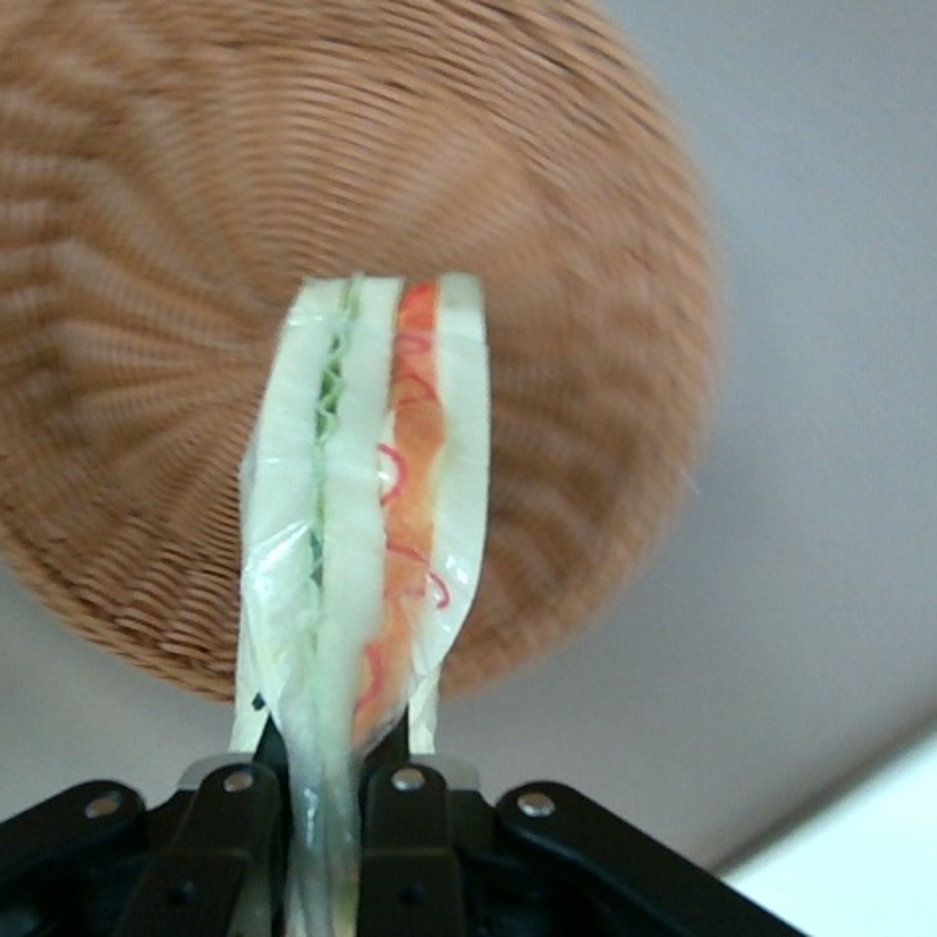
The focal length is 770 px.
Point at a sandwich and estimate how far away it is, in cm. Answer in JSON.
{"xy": [365, 523], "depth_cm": 14.2}
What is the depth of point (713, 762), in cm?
35.5
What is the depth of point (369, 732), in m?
0.129
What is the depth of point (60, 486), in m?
0.324
